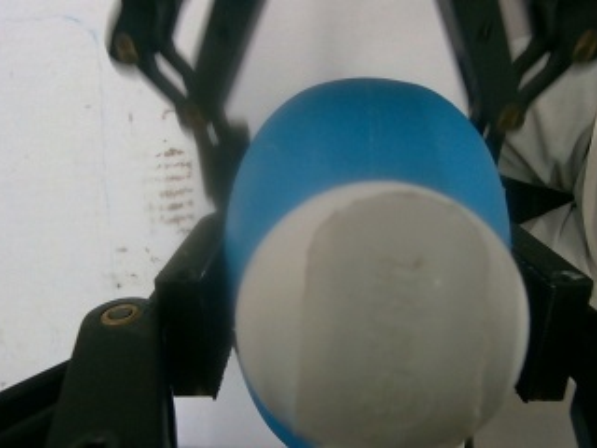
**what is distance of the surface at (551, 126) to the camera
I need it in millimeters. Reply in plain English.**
The depth of the surface at (551, 126) is 410 mm.

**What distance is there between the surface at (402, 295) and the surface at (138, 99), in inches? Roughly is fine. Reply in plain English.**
The distance separating the surface at (402, 295) and the surface at (138, 99) is roughly 13 in.

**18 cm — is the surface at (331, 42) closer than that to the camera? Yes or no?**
No.

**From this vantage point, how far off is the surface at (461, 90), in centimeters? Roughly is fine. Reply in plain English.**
The estimated depth of the surface at (461, 90) from the camera is 31 cm.

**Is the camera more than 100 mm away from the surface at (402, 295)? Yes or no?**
No.

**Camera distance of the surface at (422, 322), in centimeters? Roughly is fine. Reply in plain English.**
Seen from the camera, the surface at (422, 322) lies at a depth of 6 cm.

